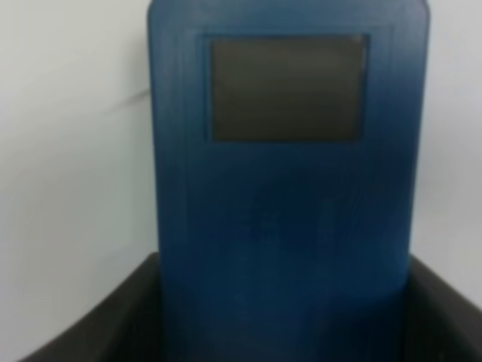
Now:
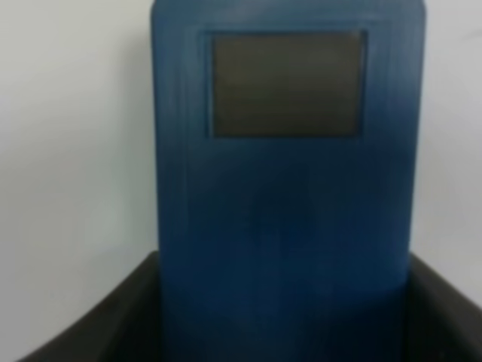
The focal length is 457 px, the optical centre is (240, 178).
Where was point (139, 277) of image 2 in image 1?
on the gripper
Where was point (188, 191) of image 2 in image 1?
moved
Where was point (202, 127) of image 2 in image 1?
moved
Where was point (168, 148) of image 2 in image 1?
moved
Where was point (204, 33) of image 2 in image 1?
moved
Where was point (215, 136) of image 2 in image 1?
moved
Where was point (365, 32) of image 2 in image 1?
moved
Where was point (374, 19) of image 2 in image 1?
moved
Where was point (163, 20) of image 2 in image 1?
moved
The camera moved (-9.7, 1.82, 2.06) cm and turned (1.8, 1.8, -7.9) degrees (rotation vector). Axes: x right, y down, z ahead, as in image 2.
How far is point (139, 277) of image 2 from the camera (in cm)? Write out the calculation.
Same point in image 1: it moves with the camera, so can't triangulate
Estimated depth ~ 9.8 cm
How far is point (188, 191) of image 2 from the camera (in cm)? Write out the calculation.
Same point in image 1: it moved, so can't triangulate
Estimated depth ~ 9.4 cm
